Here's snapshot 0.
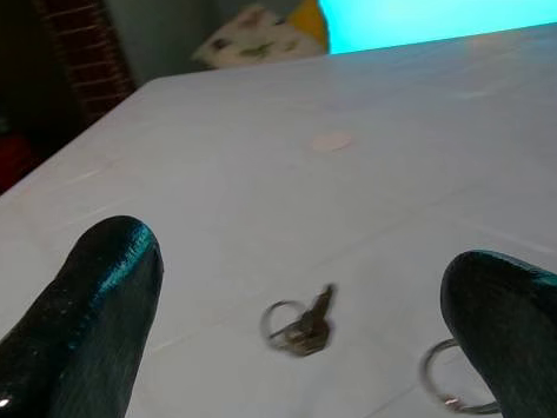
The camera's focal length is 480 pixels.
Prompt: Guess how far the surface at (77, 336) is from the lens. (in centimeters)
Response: 6.4 cm

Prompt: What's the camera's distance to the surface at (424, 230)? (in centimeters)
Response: 33.5 cm

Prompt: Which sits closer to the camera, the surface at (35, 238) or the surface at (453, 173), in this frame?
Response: The surface at (453, 173)

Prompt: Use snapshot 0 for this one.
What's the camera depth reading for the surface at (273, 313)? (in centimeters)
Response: 29.3 cm

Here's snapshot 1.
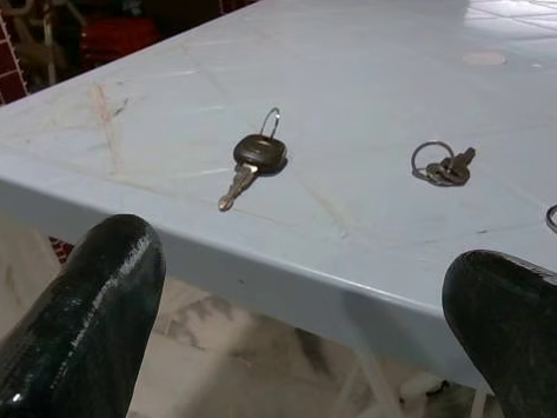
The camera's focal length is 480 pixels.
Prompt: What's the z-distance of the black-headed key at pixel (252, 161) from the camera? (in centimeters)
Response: 32.4 cm

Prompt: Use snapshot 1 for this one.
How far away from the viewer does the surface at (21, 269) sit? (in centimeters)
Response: 92.9 cm

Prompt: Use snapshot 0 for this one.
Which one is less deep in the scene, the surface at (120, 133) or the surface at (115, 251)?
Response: The surface at (115, 251)

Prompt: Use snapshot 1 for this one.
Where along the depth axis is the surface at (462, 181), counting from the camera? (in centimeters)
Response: 30.3 cm

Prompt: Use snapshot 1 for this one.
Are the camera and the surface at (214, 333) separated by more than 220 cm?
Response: No

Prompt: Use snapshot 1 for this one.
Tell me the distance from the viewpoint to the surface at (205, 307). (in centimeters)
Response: 118.5 cm

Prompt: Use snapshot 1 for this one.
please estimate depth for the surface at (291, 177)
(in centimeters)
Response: 32.1 cm

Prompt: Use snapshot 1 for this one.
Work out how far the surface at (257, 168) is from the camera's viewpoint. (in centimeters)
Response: 32.1 cm

